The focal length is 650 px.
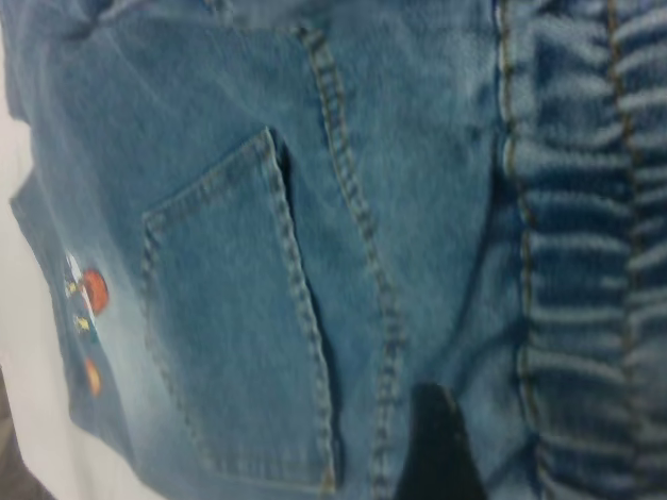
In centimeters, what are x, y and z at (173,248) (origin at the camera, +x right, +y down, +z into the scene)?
(-6.7, -0.1, 27.3)

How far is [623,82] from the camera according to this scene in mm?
124

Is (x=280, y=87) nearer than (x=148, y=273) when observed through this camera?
Yes

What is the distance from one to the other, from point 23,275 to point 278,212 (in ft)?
1.677

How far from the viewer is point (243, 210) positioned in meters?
0.229

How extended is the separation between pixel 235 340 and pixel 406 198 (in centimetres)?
11.5

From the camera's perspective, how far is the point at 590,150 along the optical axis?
130 mm

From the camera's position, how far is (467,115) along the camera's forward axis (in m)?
0.147

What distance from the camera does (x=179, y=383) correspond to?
302 mm

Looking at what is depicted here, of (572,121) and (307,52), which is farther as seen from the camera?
(307,52)

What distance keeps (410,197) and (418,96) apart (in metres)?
0.025

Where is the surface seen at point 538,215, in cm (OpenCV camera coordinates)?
(4.4, -0.7, 14.1)

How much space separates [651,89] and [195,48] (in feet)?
0.497

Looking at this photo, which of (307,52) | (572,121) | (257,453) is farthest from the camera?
(257,453)

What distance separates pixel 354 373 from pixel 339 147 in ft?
0.231

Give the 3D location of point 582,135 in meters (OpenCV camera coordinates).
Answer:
(0.050, -0.023, 0.131)

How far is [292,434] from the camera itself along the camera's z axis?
0.763ft

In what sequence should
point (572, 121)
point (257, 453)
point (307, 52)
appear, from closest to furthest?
point (572, 121) < point (307, 52) < point (257, 453)

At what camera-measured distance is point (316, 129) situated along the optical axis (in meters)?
0.190

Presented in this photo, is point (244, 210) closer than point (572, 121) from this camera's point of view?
No

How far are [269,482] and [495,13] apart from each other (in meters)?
0.190

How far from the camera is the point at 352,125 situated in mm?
179

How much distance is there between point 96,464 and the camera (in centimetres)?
52.8
